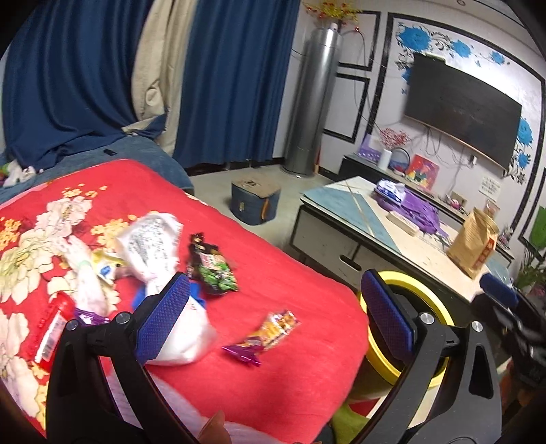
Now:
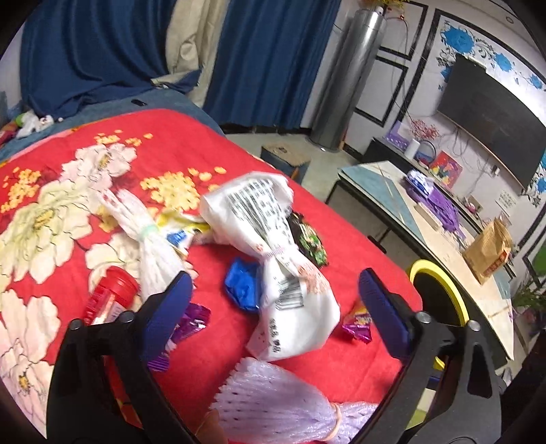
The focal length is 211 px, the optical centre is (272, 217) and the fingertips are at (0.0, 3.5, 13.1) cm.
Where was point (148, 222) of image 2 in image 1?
[83, 259]
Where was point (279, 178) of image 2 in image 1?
[166, 216]
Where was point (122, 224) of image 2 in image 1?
[68, 261]
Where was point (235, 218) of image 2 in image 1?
[129, 252]
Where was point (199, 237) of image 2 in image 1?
[122, 270]
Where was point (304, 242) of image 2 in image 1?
[207, 270]
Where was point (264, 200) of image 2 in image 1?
[148, 236]
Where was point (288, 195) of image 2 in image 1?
[174, 229]
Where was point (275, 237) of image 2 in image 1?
[152, 265]
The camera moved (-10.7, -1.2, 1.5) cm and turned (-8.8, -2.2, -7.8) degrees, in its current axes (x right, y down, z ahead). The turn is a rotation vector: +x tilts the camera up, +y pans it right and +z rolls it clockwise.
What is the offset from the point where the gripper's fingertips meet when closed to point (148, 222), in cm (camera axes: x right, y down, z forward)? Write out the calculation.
In image 1: (83, 259)
Lens distortion: too large to triangulate
Depth ≈ 16.7 cm
Right of the camera ≈ -11.3 cm
Down from the camera ≈ 0.5 cm
Offset = (right, down, depth) − fingertips = (-11.3, 0.5, 16.7) − (0.0, 3.5, 13.1) = (-11.3, -3.0, 3.6) cm
Between the fingers? no
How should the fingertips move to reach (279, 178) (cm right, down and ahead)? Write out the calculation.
In image 1: (166, 216)
Lens distortion: too large to triangulate
Depth ≈ 18.4 cm
Right of the camera = (x − centre x) × depth / focal length = (279 − 272) × 18.4 / 211 = 0.6 cm
Down from the camera = (y − centre y) × depth / focal length = (178 − 217) × 18.4 / 211 = -3.4 cm
Offset = (right, down, depth) − fingertips = (0.6, -3.4, 18.4) − (0.0, 3.5, 13.1) = (0.6, -6.9, 5.3) cm
Between the fingers? no
